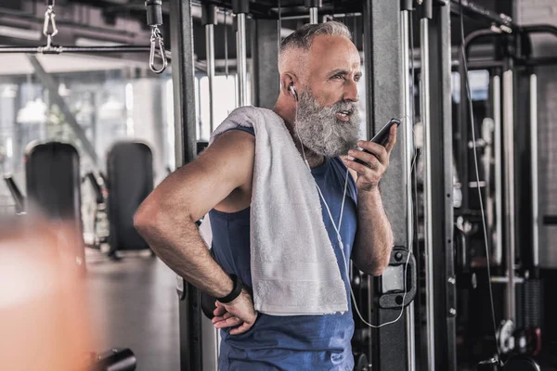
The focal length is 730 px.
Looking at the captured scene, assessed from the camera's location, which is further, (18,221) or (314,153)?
(18,221)

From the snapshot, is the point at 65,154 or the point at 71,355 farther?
the point at 65,154

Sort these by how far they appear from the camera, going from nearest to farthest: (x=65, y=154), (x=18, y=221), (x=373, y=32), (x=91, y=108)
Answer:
(x=373, y=32), (x=18, y=221), (x=65, y=154), (x=91, y=108)

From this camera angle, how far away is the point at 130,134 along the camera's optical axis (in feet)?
36.9

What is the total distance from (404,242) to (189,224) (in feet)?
2.89

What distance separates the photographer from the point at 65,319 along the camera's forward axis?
10.6ft

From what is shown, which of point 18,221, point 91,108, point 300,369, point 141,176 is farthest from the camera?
point 91,108

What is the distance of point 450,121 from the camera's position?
9.83 feet

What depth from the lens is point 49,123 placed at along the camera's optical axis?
1092 centimetres

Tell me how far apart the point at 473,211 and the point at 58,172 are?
10.6 ft

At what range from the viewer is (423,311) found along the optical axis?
5.50 metres

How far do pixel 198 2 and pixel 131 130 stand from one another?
8944mm

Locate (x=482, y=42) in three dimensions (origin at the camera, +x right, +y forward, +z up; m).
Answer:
(1.94, 6.95, 1.37)

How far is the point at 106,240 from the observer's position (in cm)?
985

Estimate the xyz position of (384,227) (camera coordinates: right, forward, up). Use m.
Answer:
(0.28, 1.91, -0.11)

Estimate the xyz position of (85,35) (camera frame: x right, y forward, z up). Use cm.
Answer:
(-187, 710, 146)

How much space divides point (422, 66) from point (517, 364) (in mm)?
1514

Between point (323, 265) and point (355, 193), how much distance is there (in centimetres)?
27

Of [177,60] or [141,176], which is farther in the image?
[141,176]

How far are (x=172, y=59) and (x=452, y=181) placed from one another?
1.33 metres

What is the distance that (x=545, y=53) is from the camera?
5668 millimetres

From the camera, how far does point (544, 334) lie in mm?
5438

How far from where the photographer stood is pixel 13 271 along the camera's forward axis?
2893 millimetres
